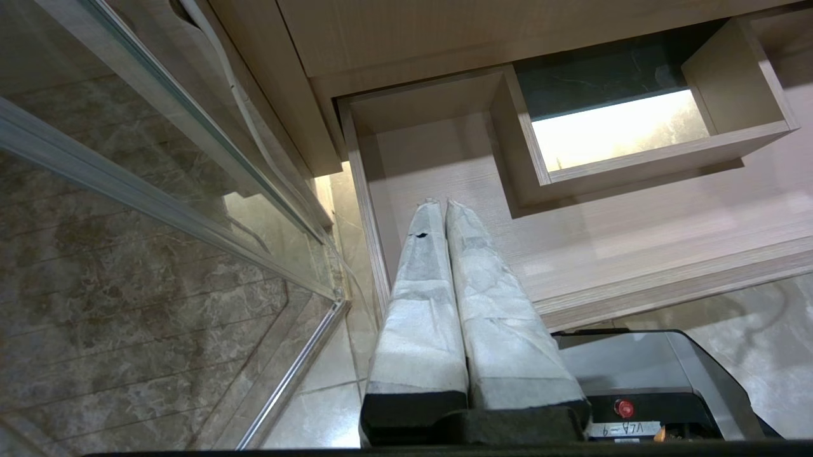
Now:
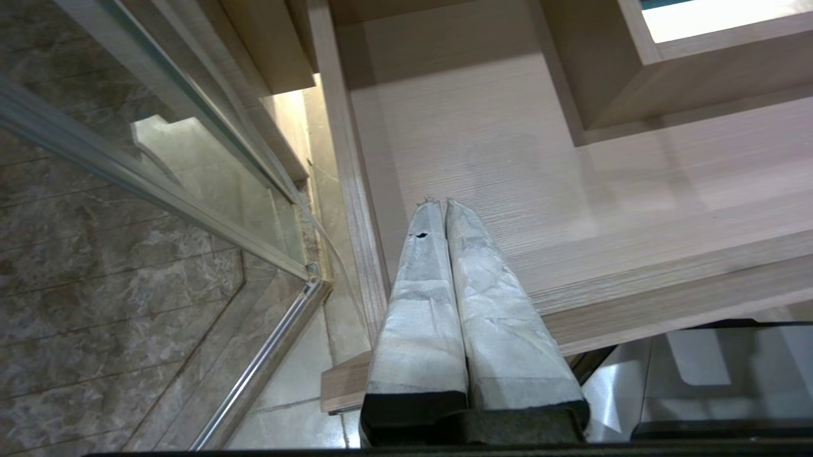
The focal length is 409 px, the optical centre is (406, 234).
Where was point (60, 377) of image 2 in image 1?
[159, 371]
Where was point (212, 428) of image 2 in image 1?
[270, 406]
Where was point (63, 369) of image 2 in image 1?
[161, 365]
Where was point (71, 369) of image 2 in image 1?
[167, 365]
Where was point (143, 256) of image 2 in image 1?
[213, 282]
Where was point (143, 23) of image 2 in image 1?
[264, 172]
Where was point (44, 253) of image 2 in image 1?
[140, 281]
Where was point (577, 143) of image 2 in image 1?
[513, 216]
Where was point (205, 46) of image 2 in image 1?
[287, 168]
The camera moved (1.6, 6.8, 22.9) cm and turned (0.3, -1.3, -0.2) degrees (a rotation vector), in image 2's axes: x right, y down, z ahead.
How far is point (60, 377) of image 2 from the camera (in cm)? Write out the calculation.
Match in image 1: (159, 371)
Lens distortion: small
With the camera's turn undone = (159, 371) rotated by (-0.3, 1.3, 0.2) degrees = (171, 371)
Parallax in x = 171 - 60 = 111 px
Pixels from centre = 171 - 406 = -235 px
Depth = (focal length * move right - pixels from centre * move ahead) / parallax = (409 * 1.6 - (-235) * 22.9) / 111 = (654.4 - (-5381.5)) / 111 = 6035.9 / 111 = 54.4 cm
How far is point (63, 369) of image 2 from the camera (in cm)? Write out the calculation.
Match in image 1: (161, 365)
Lens distortion: small
With the camera's turn undone = (161, 365) rotated by (-0.3, 1.3, 0.2) degrees = (173, 365)
Parallax in x = 173 - 63 = 110 px
Pixels from centre = 173 - 406 = -233 px
Depth = (focal length * move right - pixels from centre * move ahead) / parallax = (409 * 1.6 - (-233) * 22.9) / 110 = (654.4 - (-5335.7)) / 110 = 5990.1 / 110 = 54.5 cm
